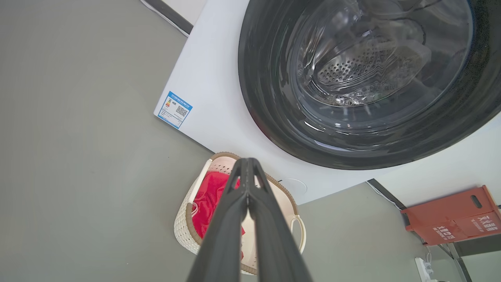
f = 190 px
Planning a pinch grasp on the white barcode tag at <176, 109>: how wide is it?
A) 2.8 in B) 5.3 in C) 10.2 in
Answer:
A
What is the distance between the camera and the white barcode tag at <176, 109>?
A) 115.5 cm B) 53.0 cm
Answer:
B
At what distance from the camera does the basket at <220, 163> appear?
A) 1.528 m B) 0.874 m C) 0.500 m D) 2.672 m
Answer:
C
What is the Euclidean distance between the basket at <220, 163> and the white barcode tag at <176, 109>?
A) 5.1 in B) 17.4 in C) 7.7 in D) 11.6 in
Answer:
C
